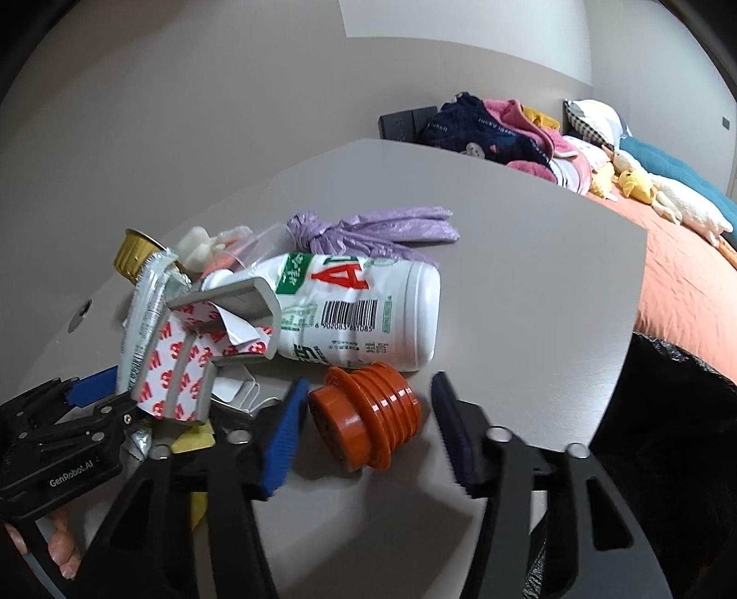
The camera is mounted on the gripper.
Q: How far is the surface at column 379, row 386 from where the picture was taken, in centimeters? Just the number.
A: 9.6
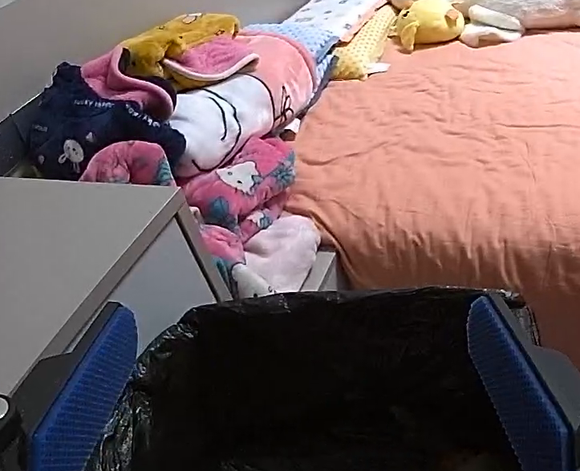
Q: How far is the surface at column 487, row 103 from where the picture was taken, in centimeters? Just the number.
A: 99.2
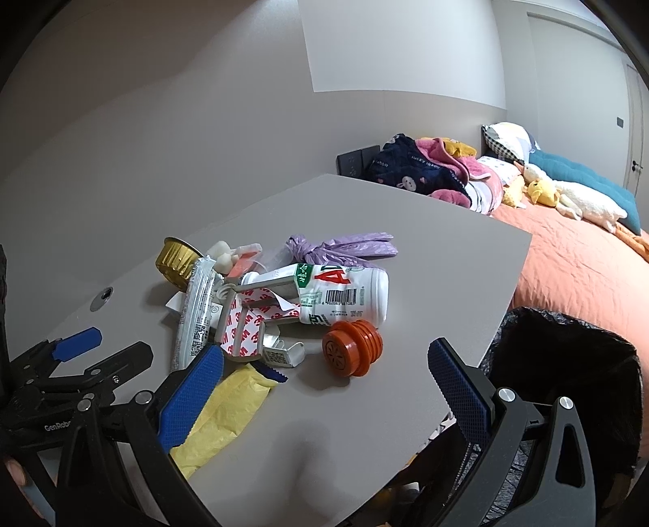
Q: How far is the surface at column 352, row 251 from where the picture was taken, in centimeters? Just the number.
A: 29.6
